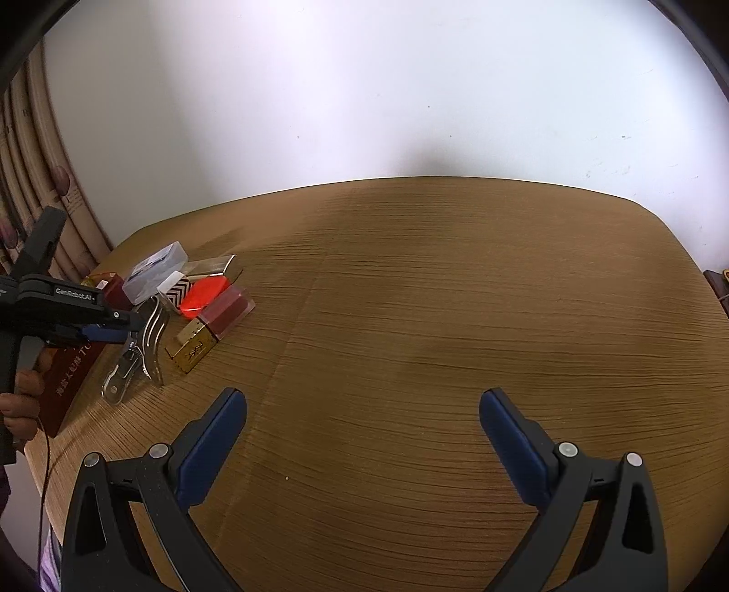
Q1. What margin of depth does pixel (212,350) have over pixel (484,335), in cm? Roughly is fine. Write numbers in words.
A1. four centimetres

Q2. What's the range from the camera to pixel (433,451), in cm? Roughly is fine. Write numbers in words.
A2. twelve centimetres

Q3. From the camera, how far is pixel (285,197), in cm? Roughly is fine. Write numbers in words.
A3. thirty-nine centimetres

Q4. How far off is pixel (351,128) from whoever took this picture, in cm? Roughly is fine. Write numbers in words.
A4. thirty-three centimetres

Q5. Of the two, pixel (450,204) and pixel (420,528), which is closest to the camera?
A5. pixel (420,528)

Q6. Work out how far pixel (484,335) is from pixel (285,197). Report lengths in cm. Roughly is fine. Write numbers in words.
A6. thirty-five centimetres

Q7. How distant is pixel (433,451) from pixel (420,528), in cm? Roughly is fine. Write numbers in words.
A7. four centimetres

